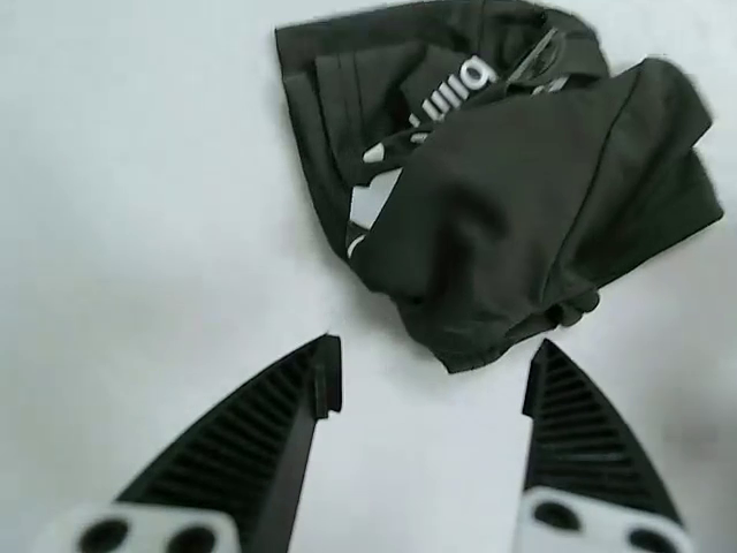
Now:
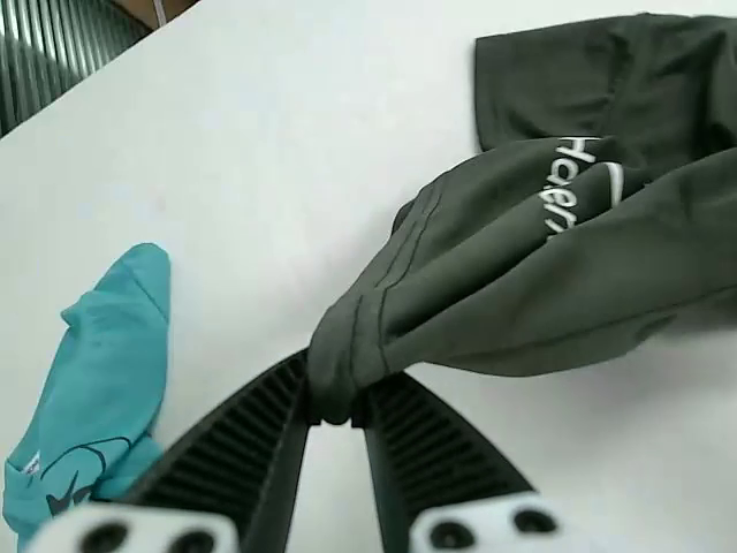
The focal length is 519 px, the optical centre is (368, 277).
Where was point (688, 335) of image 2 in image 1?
hidden
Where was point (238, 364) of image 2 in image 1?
[66, 488]
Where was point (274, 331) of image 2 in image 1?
[99, 444]
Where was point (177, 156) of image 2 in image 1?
out of view
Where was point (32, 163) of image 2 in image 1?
out of view
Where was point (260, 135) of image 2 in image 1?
[7, 189]
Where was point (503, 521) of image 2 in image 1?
on the gripper
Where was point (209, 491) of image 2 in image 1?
on the gripper
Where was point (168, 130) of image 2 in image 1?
out of view
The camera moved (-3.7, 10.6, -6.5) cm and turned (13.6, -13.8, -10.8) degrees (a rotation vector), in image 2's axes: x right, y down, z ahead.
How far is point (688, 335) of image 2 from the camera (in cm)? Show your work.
Same point in image 1: hidden, so can't triangulate
Depth ≈ 27.9 cm
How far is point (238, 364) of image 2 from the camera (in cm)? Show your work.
Same point in image 1: (66, 488)
Lens distortion: small
Without the rotation = (66, 488) rotated by (-13.6, 13.8, 10.8) degrees = (147, 561)
Shift in y = 561 − 364 = 197 px
Pixels from centre = 561 − 277 = 284 px
Depth = (focal length × move down − pixels from centre × move ahead) ÷ shift = (519 × 10.6 − 284 × (-6.5)) ÷ 197 = (5501.4 − (-1846)) ÷ 197 = 7347.4 ÷ 197 = 37.3 cm
